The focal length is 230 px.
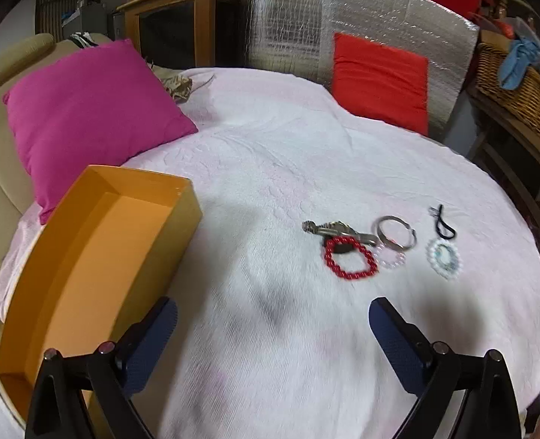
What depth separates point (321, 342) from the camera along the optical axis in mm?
195

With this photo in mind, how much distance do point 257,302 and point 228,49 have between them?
1.004 metres

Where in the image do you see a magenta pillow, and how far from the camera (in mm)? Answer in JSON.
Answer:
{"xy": [92, 111], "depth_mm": 298}

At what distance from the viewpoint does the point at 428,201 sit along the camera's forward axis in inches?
13.50

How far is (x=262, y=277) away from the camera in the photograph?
240mm

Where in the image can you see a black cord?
(445, 226)

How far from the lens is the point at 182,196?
0.724 ft

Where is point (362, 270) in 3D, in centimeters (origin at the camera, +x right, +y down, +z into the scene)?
(11.0, 6.0, 25.4)

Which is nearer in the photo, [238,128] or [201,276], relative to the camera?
[201,276]

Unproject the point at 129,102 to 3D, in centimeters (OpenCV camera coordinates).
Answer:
(-28.1, -24.1, 35.8)

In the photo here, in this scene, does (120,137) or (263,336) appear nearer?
(263,336)

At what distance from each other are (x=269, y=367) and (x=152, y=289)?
13.3cm

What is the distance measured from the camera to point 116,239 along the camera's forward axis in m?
0.253

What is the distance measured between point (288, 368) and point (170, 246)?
0.537 feet

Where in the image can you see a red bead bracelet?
(350,258)

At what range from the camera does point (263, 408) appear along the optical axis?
0.155 m

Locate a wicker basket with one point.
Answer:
(519, 92)

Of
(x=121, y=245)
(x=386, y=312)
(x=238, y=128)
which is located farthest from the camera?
(x=238, y=128)

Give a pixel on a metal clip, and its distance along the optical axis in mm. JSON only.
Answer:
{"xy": [337, 230], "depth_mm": 293}

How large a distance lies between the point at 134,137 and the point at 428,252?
54.6cm

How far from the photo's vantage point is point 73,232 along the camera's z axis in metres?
0.248

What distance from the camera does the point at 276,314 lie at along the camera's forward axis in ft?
0.698

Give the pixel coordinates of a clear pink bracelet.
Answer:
(392,259)
